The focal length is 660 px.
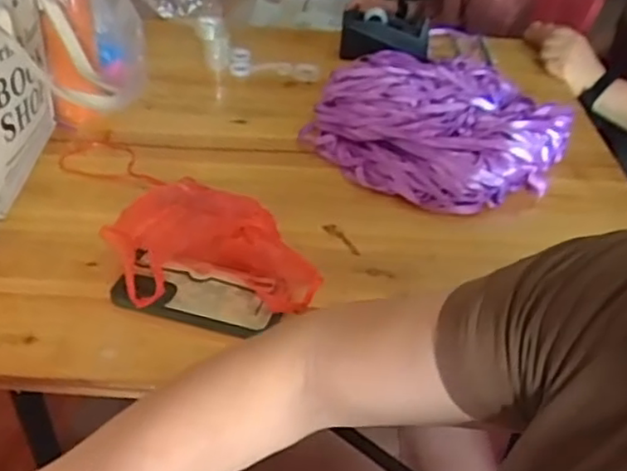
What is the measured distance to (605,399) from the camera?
287 mm

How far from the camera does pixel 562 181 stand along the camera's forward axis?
85.8cm

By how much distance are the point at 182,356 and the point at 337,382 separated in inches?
9.14

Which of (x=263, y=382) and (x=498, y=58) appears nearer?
(x=263, y=382)

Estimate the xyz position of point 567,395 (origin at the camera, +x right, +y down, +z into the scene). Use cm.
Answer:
(11.4, 7.2, 29.5)

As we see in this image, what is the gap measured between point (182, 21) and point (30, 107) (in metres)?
0.355

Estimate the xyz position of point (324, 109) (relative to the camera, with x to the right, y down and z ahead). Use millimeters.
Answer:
(15, -171, 894)

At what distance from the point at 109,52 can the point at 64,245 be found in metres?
0.346

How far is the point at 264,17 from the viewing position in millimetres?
2123

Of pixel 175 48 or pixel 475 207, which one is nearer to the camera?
pixel 475 207

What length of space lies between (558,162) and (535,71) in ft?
1.025

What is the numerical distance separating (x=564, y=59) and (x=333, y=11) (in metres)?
1.105

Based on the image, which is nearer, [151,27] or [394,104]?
[394,104]

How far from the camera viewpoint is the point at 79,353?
57.9cm

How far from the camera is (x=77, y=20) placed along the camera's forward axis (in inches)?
32.88

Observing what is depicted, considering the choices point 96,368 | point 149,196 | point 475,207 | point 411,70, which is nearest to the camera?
point 96,368

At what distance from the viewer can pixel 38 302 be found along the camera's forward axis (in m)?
0.635

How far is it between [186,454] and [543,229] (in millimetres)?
555

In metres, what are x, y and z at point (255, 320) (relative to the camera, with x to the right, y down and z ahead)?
(-0.054, 0.079, 0.611)

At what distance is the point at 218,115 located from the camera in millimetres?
970

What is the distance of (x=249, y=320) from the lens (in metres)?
0.610

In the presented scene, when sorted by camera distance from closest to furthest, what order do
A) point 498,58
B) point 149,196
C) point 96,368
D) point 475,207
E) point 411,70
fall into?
1. point 96,368
2. point 149,196
3. point 475,207
4. point 411,70
5. point 498,58

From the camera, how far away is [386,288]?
67.6cm
